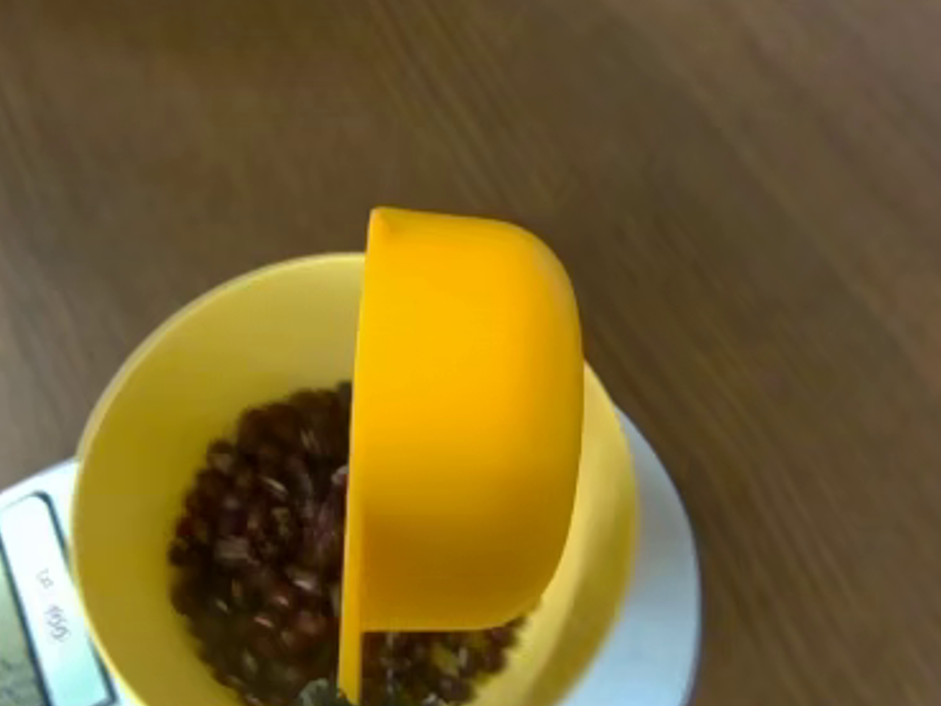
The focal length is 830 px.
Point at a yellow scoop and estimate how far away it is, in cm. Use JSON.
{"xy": [467, 368], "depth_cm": 10.3}
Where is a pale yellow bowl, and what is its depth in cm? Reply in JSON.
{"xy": [253, 345], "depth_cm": 21.2}
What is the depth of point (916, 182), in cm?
30.8
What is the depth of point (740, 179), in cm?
31.2
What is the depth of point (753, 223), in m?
0.303
